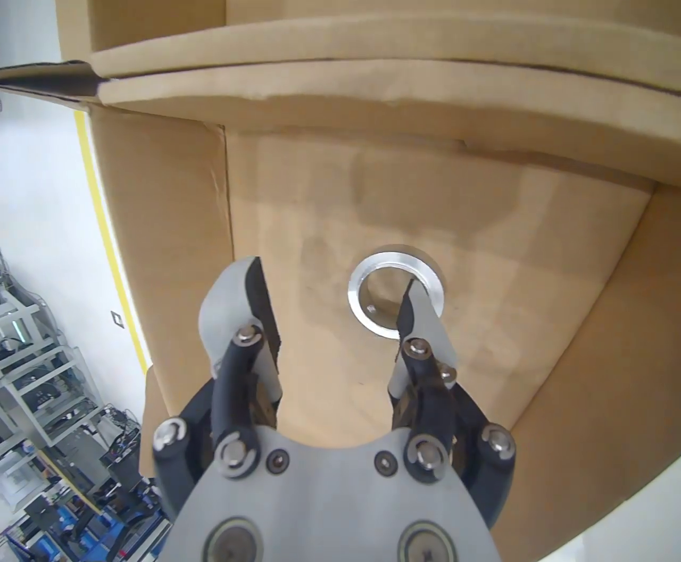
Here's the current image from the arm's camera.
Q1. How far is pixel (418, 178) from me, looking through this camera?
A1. ~0.114 meters

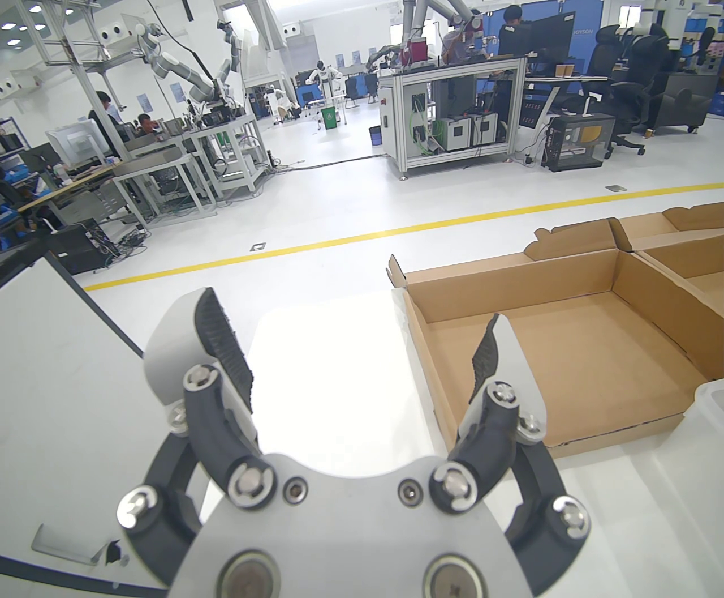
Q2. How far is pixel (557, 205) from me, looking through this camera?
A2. ~1.993 meters

